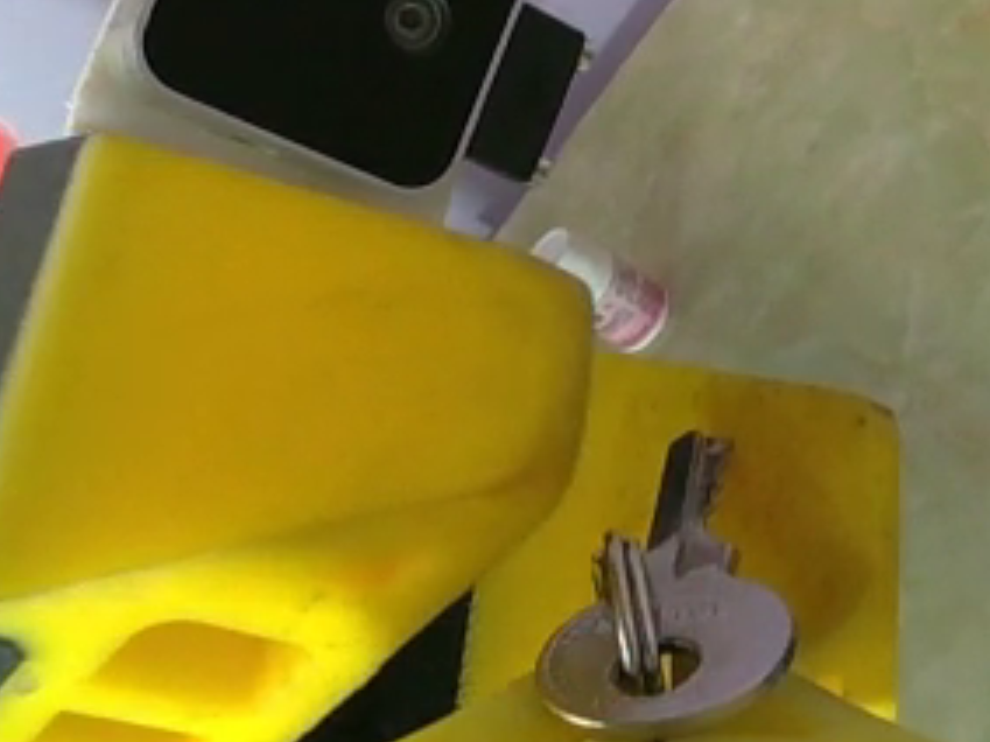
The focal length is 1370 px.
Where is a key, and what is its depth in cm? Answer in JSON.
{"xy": [673, 575], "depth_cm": 9.2}
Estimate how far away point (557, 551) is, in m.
0.119
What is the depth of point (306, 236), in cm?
8.3
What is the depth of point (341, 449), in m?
0.076
